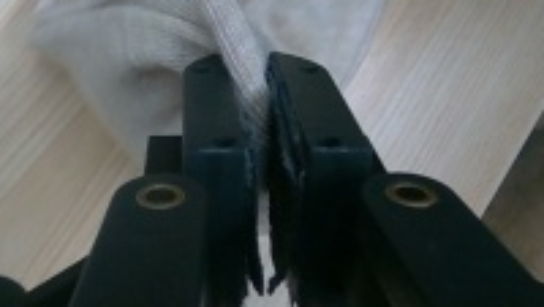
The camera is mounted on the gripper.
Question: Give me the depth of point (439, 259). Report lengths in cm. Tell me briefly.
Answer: Estimated at 6.7 centimetres.

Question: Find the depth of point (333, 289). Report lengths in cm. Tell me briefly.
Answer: Its depth is about 8.9 centimetres.

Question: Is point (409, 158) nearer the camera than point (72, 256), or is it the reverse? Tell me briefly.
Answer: The closer one is point (72, 256).

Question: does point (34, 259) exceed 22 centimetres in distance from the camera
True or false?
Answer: False

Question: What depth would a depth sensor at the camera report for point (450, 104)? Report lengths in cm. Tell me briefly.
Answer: Depth: 20.4 centimetres.

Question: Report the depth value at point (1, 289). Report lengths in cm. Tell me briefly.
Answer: 6.1 centimetres or so.

